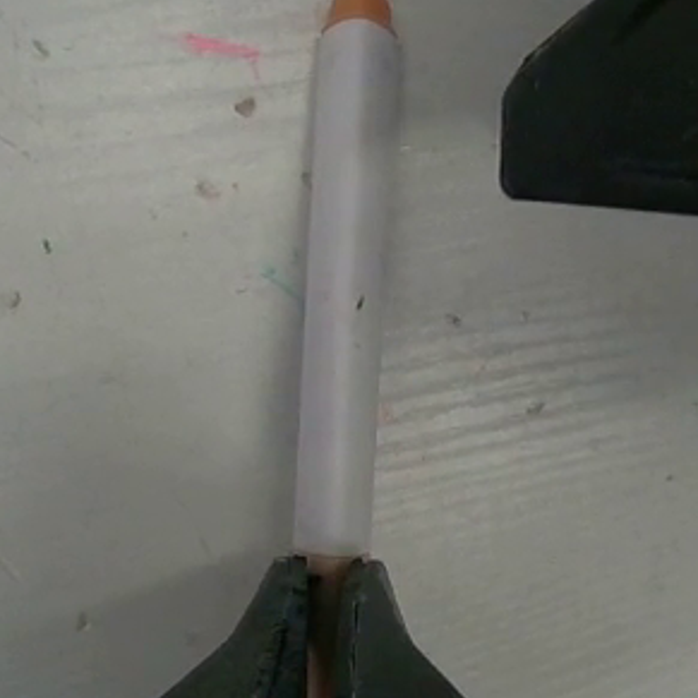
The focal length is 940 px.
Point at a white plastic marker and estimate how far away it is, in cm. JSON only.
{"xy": [356, 101], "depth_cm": 15.4}
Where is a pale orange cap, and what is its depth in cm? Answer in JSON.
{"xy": [360, 3], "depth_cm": 15.6}
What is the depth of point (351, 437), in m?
0.151
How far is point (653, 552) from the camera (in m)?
0.191
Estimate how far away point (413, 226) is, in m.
0.168
